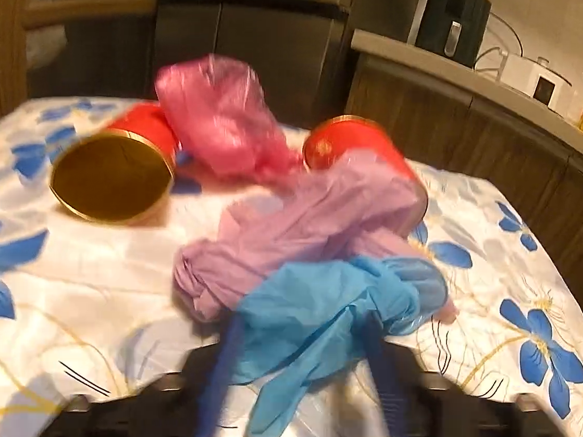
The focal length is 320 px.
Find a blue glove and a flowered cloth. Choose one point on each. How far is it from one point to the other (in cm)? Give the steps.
Blue glove: pixel (301, 317), depth ≈ 11.2 cm
Flowered cloth: pixel (52, 326), depth ≈ 10.9 cm
Gap across the image ≈ 11.2 cm
Depth gap = 11.2 - 10.9 = 0.3 cm
Distance = √(gap across the image² + depth gap²) = √(11.2² + 0.3²) = 11.2 cm
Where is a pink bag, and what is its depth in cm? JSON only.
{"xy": [212, 101], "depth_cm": 19.4}
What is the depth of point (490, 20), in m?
0.855
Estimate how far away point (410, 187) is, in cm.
16.9
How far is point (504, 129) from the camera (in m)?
0.638
